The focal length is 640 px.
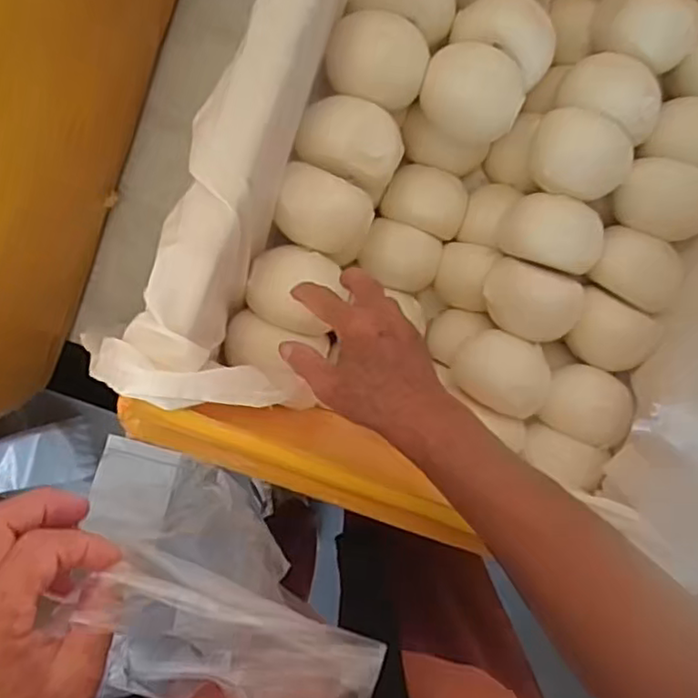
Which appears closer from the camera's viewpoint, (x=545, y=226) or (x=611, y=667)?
(x=611, y=667)

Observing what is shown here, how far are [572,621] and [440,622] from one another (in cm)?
20.1

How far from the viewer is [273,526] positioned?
40.75 inches

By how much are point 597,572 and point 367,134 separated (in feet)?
1.23

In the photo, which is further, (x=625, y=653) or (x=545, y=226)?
(x=545, y=226)

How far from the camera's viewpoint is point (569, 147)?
1.799ft

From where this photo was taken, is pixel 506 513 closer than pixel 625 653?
No

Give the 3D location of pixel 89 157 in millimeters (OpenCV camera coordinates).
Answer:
(-231, -171, 569)

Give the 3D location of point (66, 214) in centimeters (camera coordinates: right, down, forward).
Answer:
(-24.8, -11.8, 56.2)

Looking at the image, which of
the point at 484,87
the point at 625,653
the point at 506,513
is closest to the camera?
the point at 625,653

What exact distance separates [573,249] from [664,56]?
0.19m

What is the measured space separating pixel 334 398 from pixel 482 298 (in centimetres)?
24.5

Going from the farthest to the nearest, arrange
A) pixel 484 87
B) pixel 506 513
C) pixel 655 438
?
pixel 484 87, pixel 655 438, pixel 506 513

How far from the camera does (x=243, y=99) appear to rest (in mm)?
410

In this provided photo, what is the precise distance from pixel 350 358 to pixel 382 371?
0.073 ft

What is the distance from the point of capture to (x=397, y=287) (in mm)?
624

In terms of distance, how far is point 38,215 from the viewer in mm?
500

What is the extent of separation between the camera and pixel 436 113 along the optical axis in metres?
0.56

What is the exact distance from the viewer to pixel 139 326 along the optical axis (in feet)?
1.40

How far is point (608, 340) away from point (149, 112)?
1.701 ft

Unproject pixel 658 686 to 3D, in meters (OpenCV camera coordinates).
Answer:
(0.132, 0.144, 0.273)

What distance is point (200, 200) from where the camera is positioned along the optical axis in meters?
0.42

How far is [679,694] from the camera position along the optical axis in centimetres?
26.7
